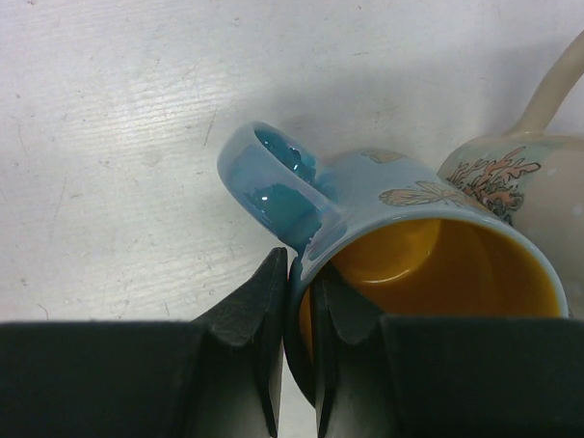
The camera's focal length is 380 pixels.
| distance from fingertips to the cream mug at pixel column 546, row 183 (centimetres) | 9.9 |
